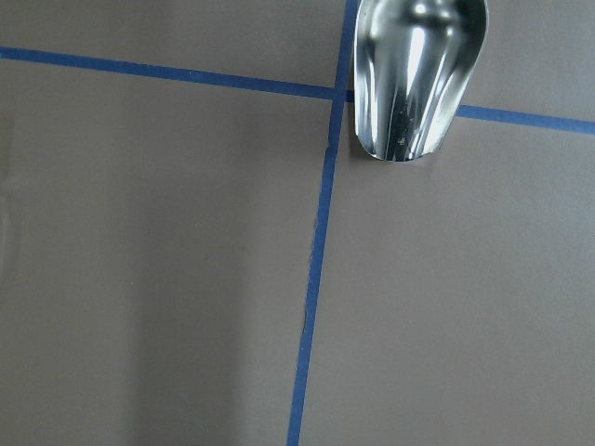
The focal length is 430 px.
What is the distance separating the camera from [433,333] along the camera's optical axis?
360 millimetres

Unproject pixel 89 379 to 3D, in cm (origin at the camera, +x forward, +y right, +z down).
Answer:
(36.2, -17.6, 13.3)

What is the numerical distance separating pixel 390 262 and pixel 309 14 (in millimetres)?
218

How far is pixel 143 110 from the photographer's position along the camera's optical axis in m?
0.36

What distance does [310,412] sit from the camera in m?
0.36

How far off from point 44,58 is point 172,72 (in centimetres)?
10.9

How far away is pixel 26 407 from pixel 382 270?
0.32 meters

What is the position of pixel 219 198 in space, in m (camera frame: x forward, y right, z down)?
(0.360, -0.066, -0.019)

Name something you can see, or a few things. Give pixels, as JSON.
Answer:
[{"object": "metal scoop", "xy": [414, 75]}]

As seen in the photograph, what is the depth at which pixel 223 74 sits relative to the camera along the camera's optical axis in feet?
1.18

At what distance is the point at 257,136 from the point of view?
35.9 centimetres

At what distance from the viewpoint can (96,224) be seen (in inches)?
14.18

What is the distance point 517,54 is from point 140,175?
1.083 ft

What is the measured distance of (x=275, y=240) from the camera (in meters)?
0.36

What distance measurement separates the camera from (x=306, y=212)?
14.15 inches
